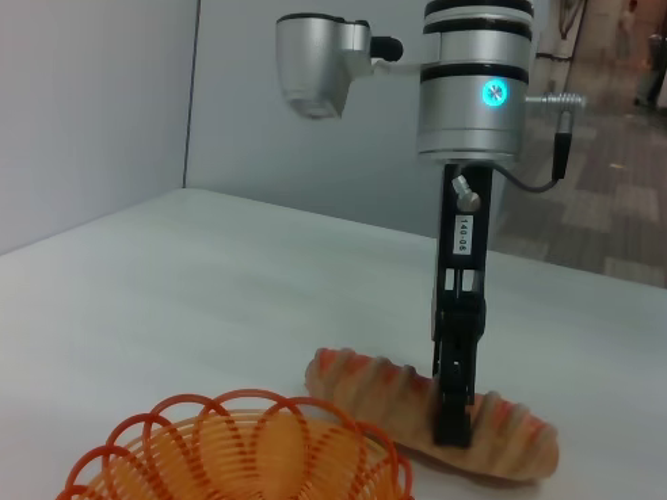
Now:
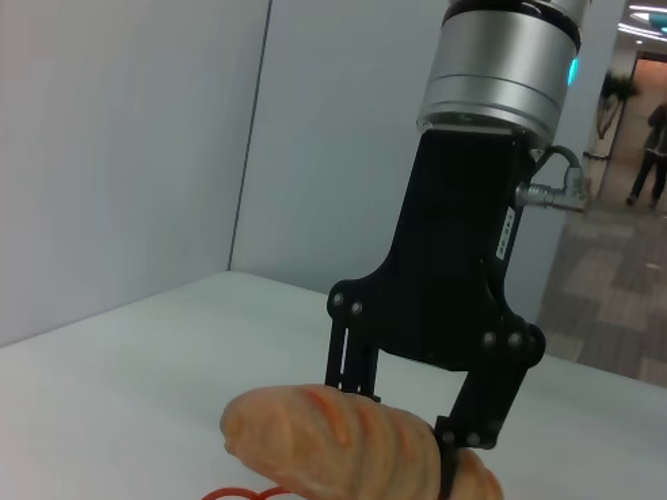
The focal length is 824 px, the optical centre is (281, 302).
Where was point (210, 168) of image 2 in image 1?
[157, 81]
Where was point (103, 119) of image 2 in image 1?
[37, 31]
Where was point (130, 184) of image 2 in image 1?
[73, 100]
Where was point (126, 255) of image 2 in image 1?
[75, 175]
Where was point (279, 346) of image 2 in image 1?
[238, 259]
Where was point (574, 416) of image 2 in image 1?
[531, 311]
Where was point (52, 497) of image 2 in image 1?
[9, 417]
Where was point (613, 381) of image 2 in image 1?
[570, 276]
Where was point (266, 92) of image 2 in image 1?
out of view
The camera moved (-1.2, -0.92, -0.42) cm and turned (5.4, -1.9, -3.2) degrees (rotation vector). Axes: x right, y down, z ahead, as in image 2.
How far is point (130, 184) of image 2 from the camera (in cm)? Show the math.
Same point in image 1: (73, 100)
Lens distortion: small
Corrected for the turn = (73, 100) rotated by (-5.4, 1.9, 3.2) degrees = (115, 172)
Disparity in x = 115 − 130 = -15 px
Pixels from centre = 115 − 281 = -166 px
Depth = (focal length × move right − pixels from centre × move ahead) / disparity = (824 × (-1.2) − (-166) × (-0.42)) / (-15) = (-988.8 − 69.72) / (-15) = -1058.52 / (-15) = 70.6 cm
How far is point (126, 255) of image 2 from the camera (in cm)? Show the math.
Same point in image 1: (75, 175)
Lens distortion: small
Corrected for the turn = (75, 175) rotated by (-5.4, 1.9, 3.2) degrees = (111, 244)
Disparity in x = 111 − 126 = -15 px
Pixels from centre = 111 − 281 = -170 px
Depth = (focal length × move right − pixels from centre × move ahead) / disparity = (824 × (-1.2) − (-170) × (-0.42)) / (-15) = (-988.8 − 71.4) / (-15) = -1060.2 / (-15) = 70.7 cm
